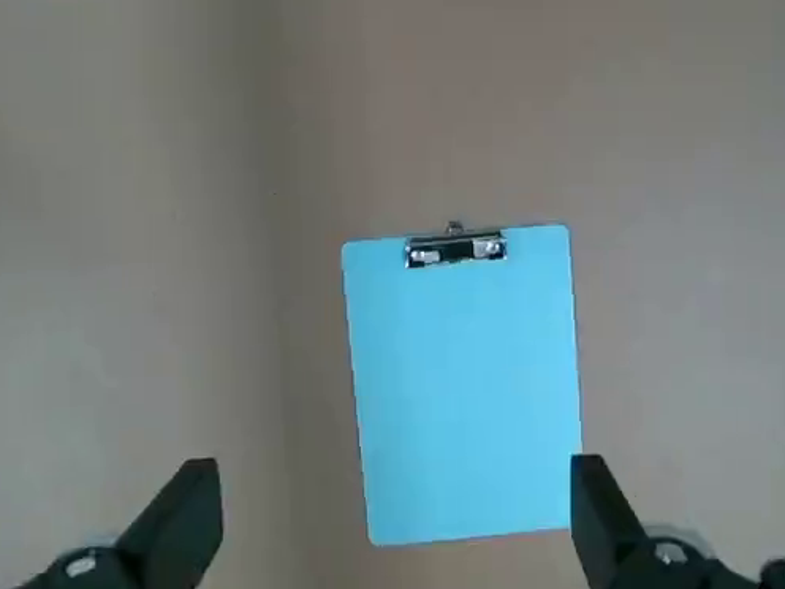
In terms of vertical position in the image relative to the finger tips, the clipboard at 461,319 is further up.
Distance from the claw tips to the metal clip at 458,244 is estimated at 44.3 centimetres.
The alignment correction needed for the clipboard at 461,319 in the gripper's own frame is 3.4 centimetres to the right and 6.8 centimetres down.
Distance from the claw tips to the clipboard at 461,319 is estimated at 44.9 centimetres.
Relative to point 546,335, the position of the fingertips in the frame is lower.
